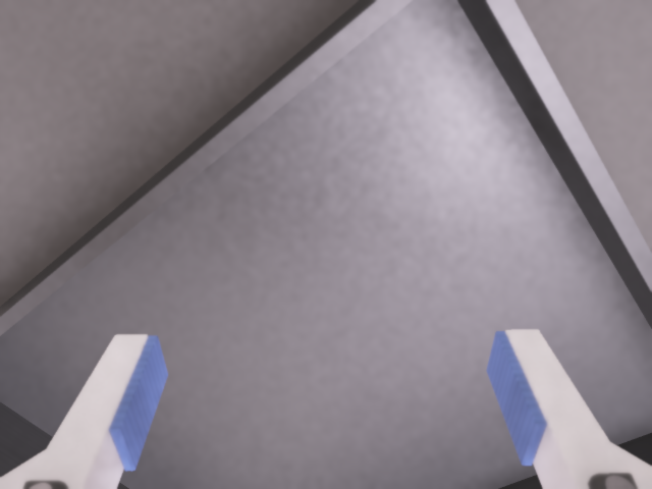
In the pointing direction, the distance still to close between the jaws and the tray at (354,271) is 7.2 centimeters.
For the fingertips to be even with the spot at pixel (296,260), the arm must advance 7.4 centimeters.
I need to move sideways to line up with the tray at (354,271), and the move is 1.1 centimeters right.
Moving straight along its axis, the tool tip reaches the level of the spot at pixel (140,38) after 8.4 centimeters.
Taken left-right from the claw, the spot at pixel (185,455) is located 7.4 centimeters left.
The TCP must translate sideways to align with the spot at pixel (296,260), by 1.1 centimeters left.
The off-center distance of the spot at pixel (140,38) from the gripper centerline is 6.0 centimeters left.
